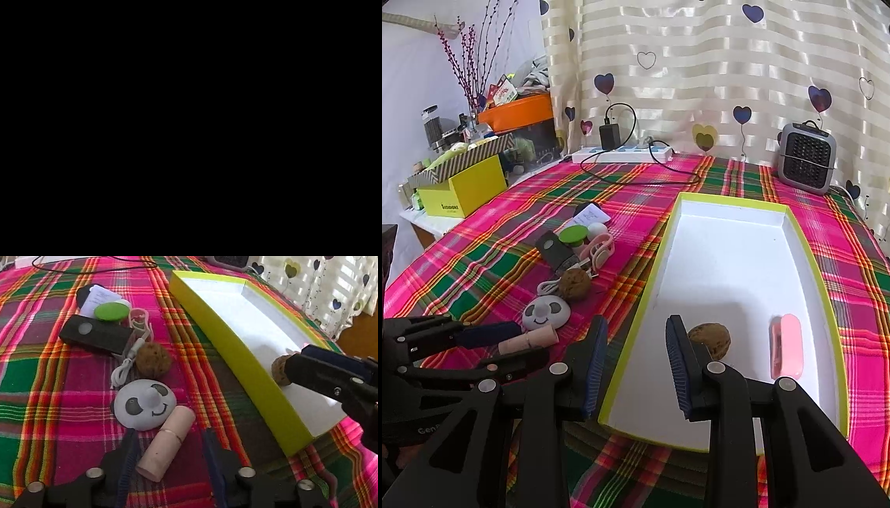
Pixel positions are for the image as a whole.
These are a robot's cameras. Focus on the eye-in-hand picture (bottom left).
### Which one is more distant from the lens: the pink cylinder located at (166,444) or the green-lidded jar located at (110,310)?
The green-lidded jar is further.

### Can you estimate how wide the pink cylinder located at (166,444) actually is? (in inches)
The pink cylinder located at (166,444): about 0.6 in.

